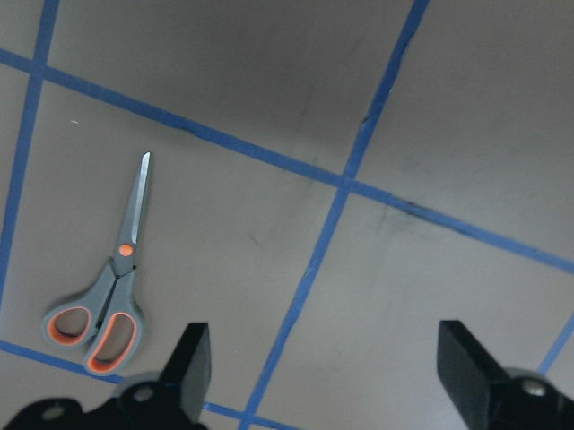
lens-to-point (435, 91) distance (millimeters): 311
distance from camera to point (446, 154) (millimeters): 323
point (552, 367) observed depth (millimeters): 375
point (519, 46) z distance from camera (millimeters): 305
point (56, 143) distance to camera (millimeters): 316
point (552, 367)–point (446, 154) distance (millimeters): 225
point-to-point distance point (519, 46)–point (14, 26) (millimeters): 366
point (78, 282) distance from viewpoint (millimeters): 349
